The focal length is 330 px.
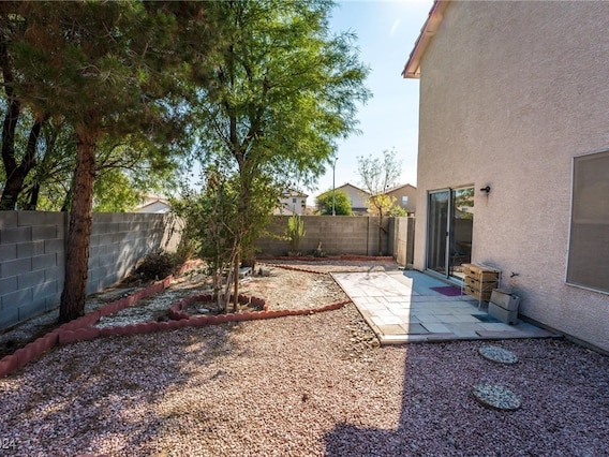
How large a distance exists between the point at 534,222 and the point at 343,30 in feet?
18.5

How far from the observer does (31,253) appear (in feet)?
15.3

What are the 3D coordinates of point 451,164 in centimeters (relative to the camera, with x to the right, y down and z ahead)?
(346, -150, 774)

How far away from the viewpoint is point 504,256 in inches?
231

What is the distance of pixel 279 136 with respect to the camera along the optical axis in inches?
270

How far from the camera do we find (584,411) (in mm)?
2912

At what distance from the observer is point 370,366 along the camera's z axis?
12.2 ft

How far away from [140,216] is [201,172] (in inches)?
135

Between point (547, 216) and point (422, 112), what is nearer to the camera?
point (547, 216)

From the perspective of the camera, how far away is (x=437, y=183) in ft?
27.6

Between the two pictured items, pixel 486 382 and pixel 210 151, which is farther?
pixel 210 151

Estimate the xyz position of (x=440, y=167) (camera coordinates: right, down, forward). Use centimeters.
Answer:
(343, -154, 833)

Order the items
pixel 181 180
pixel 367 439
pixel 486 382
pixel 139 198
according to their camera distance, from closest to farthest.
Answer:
pixel 367 439
pixel 486 382
pixel 181 180
pixel 139 198

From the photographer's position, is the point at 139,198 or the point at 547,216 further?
the point at 139,198

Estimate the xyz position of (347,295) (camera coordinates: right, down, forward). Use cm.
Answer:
(87, 135, 658)

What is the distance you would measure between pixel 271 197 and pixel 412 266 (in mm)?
5894

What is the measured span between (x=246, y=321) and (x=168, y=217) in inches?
243

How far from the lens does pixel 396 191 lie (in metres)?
43.4

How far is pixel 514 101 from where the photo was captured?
5.63 meters

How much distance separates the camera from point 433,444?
8.01 ft

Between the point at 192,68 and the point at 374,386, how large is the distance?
13.9 ft

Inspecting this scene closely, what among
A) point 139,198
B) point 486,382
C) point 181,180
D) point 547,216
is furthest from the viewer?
point 139,198

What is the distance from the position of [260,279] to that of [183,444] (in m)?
5.84
